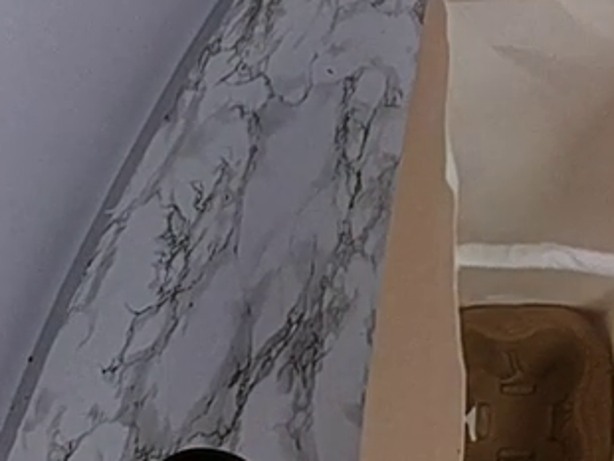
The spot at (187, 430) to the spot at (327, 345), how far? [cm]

11.9 cm

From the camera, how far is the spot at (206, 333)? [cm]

47.9 cm

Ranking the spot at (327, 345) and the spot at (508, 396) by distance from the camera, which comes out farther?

The spot at (327, 345)

